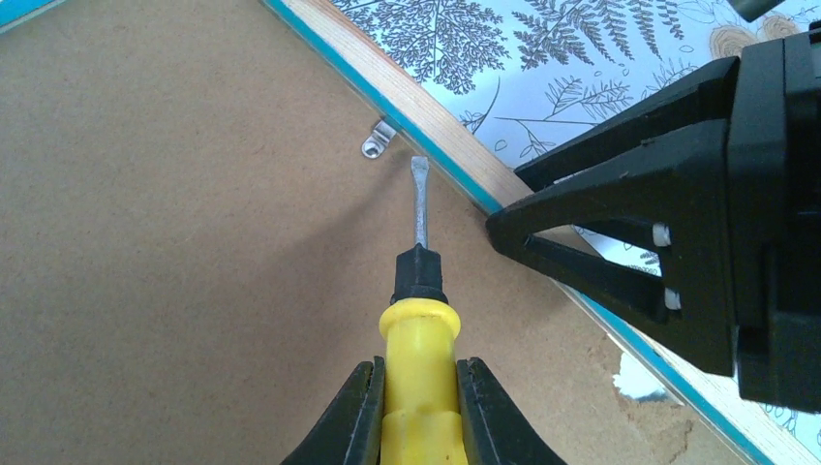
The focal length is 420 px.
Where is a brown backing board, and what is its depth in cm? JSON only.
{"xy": [206, 230], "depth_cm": 13.8}
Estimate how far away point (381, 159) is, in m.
0.16
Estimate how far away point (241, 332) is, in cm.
13.3
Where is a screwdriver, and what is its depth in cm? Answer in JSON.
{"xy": [420, 325], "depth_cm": 9.2}
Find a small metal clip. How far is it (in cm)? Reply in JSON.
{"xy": [375, 145], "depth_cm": 16.0}
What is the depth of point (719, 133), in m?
0.09
